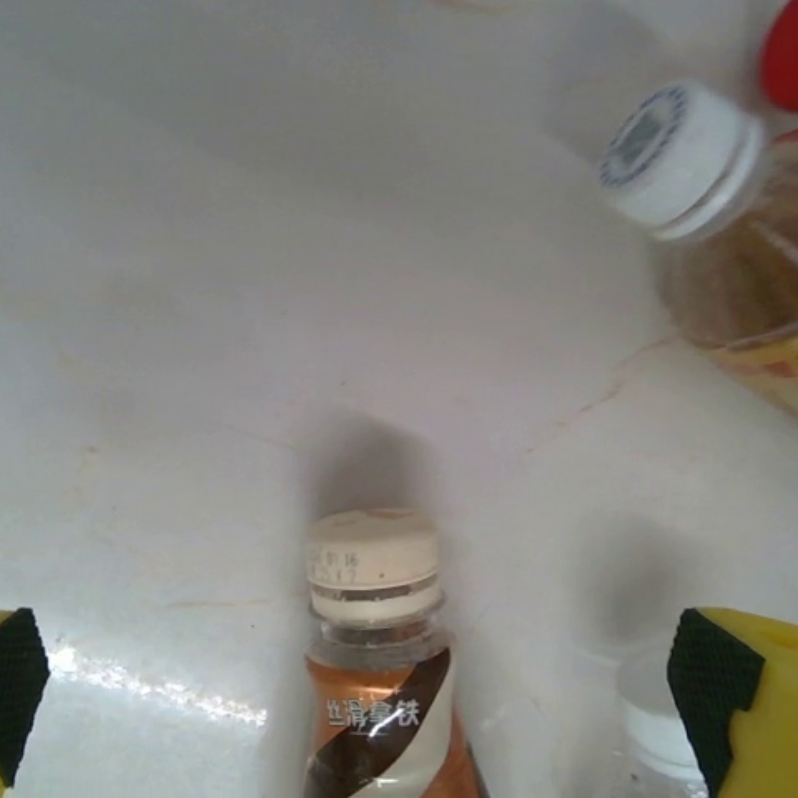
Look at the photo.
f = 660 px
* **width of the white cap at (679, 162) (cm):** 3.1
